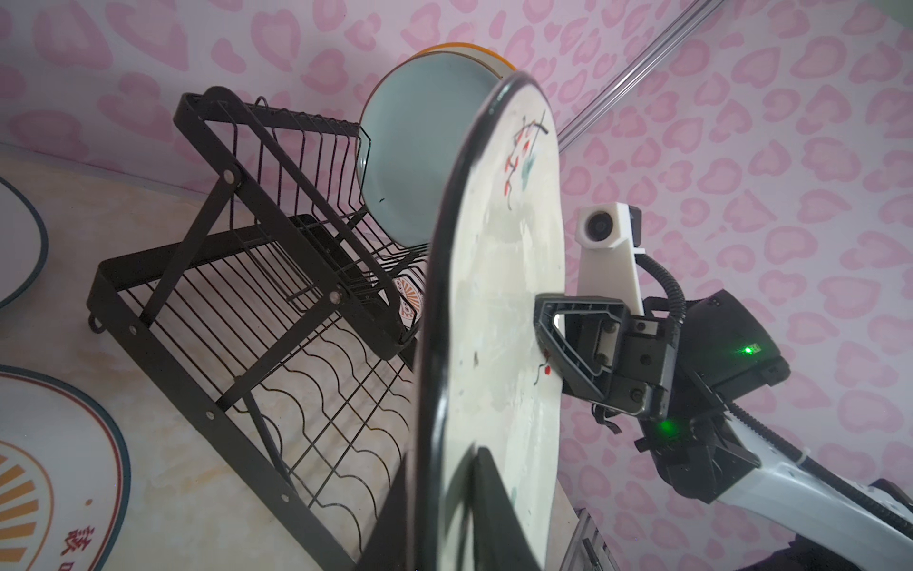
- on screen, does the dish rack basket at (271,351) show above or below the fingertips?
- above
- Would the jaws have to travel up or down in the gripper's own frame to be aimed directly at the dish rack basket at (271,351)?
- down
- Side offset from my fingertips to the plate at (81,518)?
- 0.264 metres left
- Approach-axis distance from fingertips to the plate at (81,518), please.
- around 0.078 metres
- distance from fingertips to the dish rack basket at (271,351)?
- around 0.194 metres
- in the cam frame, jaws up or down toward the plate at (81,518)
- down
